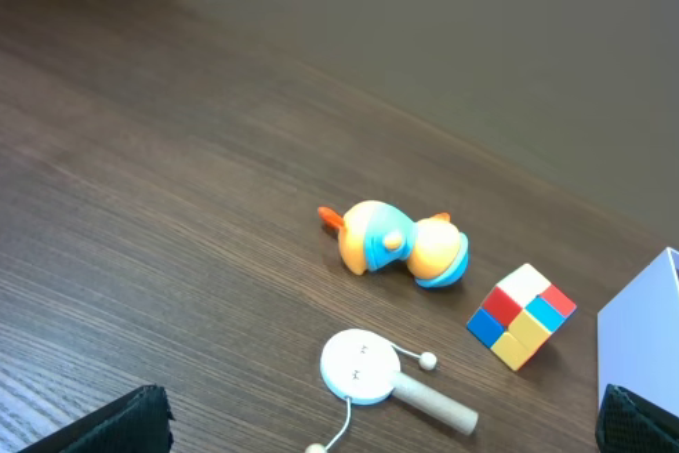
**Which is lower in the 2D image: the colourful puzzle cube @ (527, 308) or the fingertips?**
The fingertips

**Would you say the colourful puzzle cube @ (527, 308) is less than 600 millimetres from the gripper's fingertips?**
Yes

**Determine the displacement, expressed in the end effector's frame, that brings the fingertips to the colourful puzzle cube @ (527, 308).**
99 millimetres to the right, 102 millimetres down, 192 millimetres forward

